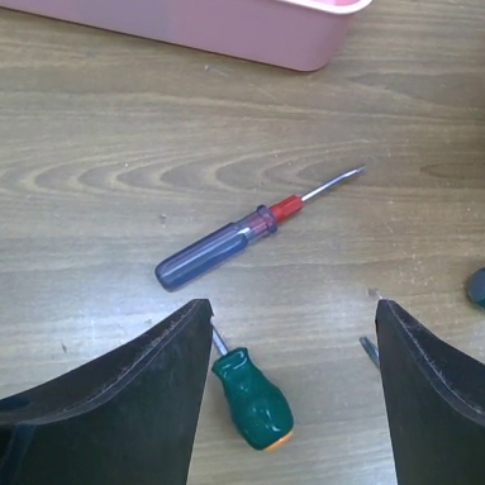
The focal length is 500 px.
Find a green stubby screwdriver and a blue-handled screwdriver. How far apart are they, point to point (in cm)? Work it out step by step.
Green stubby screwdriver: pixel (260, 407), depth ≈ 28.3 cm
Blue-handled screwdriver: pixel (231, 239), depth ≈ 31.5 cm
Offset in the image plane ≈ 9.8 cm
Depth offset = 31.5 - 28.3 = 3.2 cm
Total distance = √(offset in the image plane² + depth offset²) = √(9.8² + 3.2²) = 10.3 cm
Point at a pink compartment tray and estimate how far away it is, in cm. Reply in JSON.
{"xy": [271, 1], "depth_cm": 28.4}
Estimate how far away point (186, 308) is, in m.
0.137
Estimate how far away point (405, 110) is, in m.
0.381
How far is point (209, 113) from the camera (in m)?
0.346
